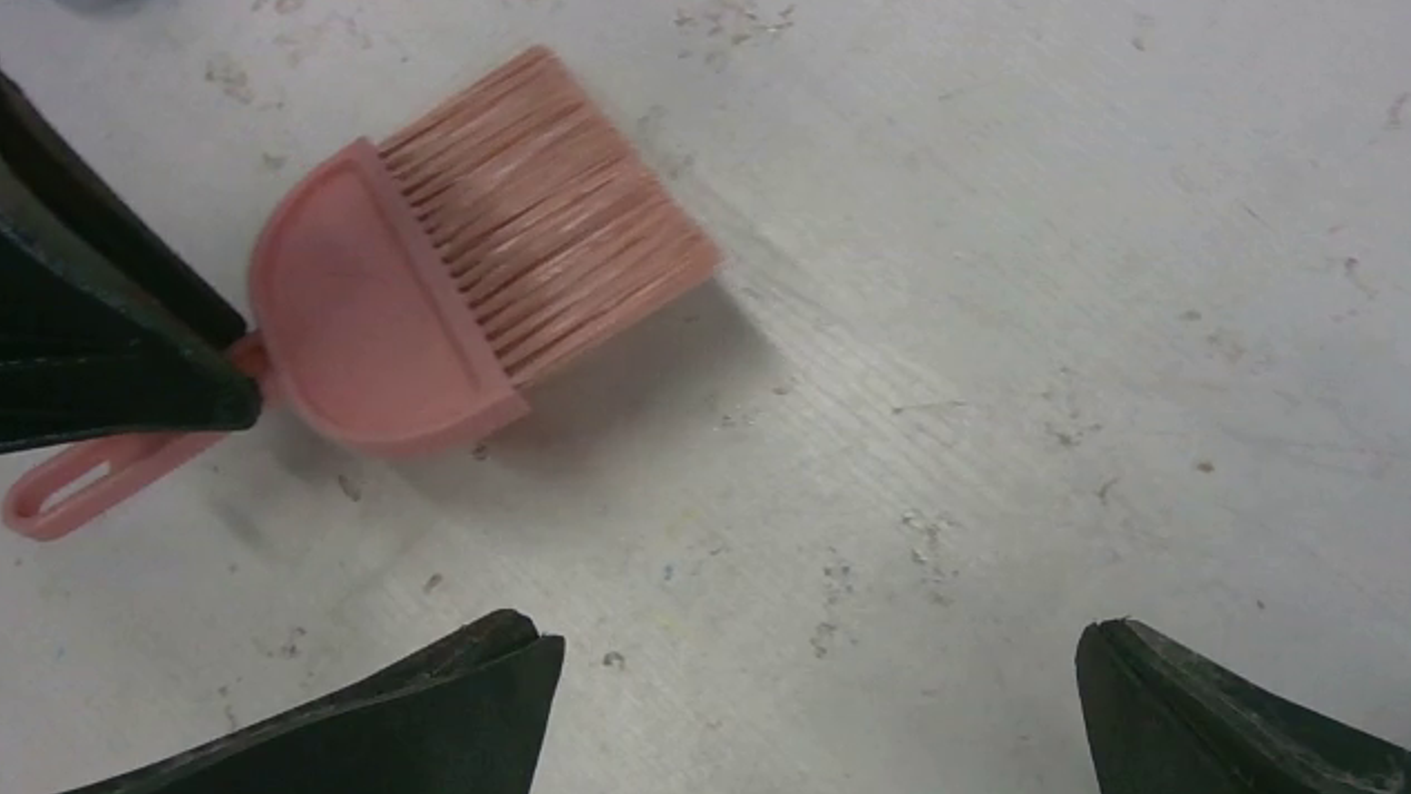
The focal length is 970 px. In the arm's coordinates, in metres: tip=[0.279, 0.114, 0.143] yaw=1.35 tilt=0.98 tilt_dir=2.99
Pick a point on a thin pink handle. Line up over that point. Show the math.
Thin pink handle: at (139, 458)
Where the gripper would land: (866, 630)
Offset right in the image ≈ -0.186 m
Offset up in the image ≈ 0.045 m
Image right, in the arm's axes = (cos(yaw), sin(yaw)) = (cos(1.35), sin(1.35)) = (0.219, 0.976)
Image up, in the arm's axes = (-sin(yaw), cos(yaw)) = (-0.976, 0.219)
Move = offset right × image right + offset up × image up = -0.186 × (0.219, 0.976) + 0.045 × (-0.976, 0.219) = (-0.085, -0.172) m
Goal = tip + move = (0.279, 0.114) + (-0.085, -0.172) = (0.194, -0.058) m
Distance to move = √((-0.085)² + (-0.172)²) = 0.192 m
Lined up before the move (within 0.02 m)? 0.192 ≥ 0.02, so no
